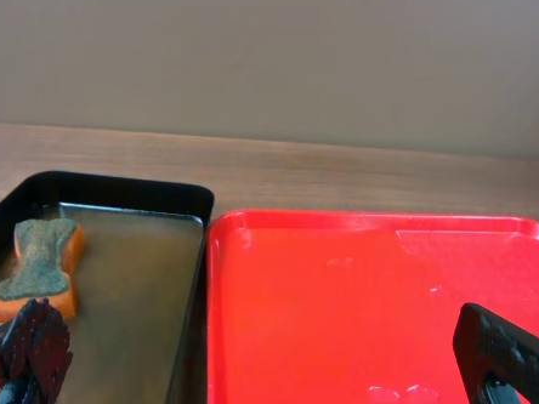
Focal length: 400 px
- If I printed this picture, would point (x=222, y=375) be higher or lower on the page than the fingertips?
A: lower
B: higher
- A
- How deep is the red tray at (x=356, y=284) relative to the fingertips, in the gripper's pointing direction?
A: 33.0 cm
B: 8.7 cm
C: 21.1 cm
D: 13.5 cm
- C
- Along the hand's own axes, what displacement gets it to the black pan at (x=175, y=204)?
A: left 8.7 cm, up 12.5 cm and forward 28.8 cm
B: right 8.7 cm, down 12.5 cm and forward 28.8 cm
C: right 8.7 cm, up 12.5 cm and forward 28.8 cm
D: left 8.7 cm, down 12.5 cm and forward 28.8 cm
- D
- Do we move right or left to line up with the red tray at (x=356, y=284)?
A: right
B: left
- A
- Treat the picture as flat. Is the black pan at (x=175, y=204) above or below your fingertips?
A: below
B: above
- B
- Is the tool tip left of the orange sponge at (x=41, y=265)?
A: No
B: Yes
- A
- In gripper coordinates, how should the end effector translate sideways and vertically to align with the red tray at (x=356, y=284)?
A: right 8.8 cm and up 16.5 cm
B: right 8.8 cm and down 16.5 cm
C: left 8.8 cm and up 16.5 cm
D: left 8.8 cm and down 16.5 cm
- B
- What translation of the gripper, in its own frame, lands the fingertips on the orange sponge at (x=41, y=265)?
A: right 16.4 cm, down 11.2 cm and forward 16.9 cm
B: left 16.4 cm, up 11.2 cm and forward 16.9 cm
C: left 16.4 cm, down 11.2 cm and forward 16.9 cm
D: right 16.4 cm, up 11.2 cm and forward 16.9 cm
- C
